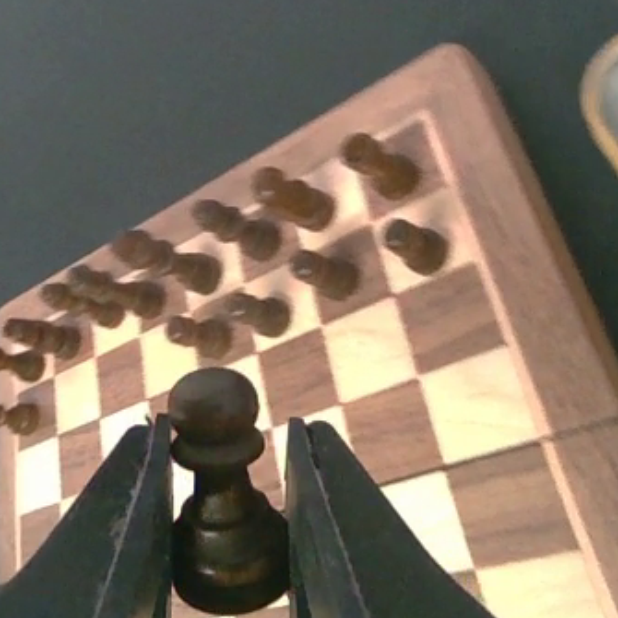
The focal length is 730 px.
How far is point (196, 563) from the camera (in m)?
0.086
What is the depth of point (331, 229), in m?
0.278
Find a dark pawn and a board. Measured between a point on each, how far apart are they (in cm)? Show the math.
Dark pawn: at (229, 537), depth ≈ 8.5 cm
Board: at (471, 384), depth ≈ 22.5 cm
Gap in the image plane ≈ 8.1 cm
Depth gap = 22.5 − 8.5 = 14.0 cm
Straight-line distance = √(gap in the image plane² + depth gap²) = √(8.1² + 14.0²) = 16.2 cm
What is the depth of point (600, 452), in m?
0.197
